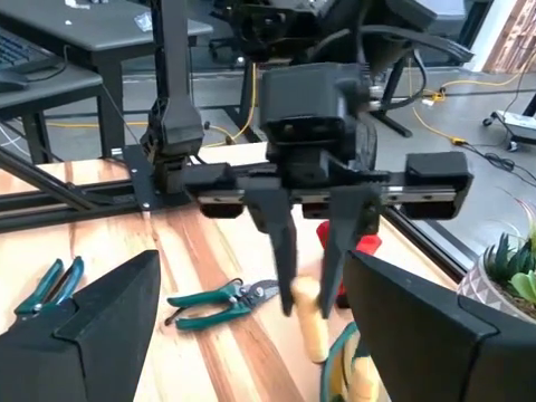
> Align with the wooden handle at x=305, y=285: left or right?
right
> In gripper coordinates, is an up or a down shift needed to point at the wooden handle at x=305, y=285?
down
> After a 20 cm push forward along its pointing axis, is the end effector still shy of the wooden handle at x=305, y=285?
no
